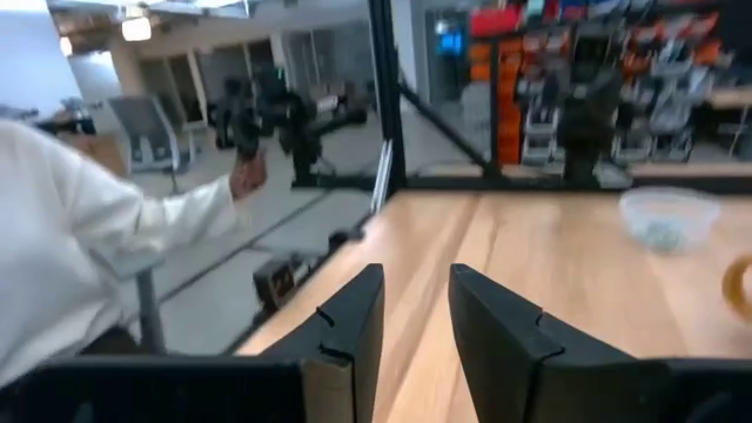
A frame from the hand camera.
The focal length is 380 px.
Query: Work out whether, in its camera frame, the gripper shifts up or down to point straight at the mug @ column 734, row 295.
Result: down
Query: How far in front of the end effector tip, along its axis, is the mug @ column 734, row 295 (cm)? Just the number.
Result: 19.4
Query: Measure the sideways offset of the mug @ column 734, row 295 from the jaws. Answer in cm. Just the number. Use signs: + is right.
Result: 30.8
